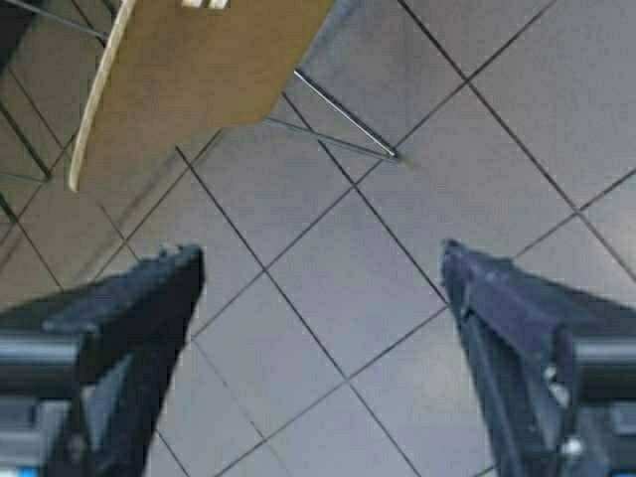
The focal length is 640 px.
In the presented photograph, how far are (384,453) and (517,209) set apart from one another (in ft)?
1.924

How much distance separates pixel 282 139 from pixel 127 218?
18.26 inches

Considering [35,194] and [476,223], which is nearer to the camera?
[476,223]

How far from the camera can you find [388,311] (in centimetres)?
120.8

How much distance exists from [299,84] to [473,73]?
320 millimetres

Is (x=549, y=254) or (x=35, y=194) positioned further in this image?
(x=35, y=194)

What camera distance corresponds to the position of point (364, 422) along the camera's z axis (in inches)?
51.72

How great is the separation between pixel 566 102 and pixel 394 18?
0.318m

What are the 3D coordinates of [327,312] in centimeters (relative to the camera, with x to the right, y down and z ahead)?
(-4.0, 17.8, 128.3)

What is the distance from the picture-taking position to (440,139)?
3.589ft

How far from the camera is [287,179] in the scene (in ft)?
4.108

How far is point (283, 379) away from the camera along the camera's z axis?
1.373m

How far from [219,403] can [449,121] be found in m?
0.832

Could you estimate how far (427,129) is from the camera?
3.609 feet

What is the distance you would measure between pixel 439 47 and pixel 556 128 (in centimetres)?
23.1

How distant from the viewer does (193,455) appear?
1530 millimetres

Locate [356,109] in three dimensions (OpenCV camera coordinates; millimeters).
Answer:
(15, -200, 1144)

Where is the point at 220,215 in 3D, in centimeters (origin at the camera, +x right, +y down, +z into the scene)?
(-26.6, -1.6, 135.2)

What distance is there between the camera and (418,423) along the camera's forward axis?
1214 millimetres

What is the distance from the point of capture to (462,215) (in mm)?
1102
